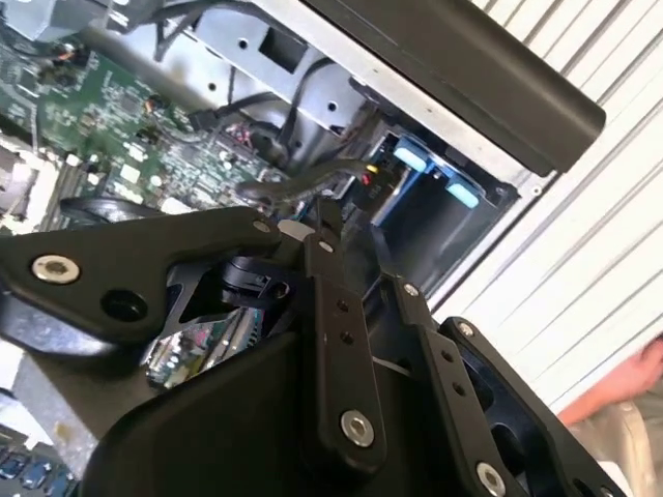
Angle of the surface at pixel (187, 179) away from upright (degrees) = 88
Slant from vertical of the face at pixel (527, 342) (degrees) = 90
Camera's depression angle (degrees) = 66
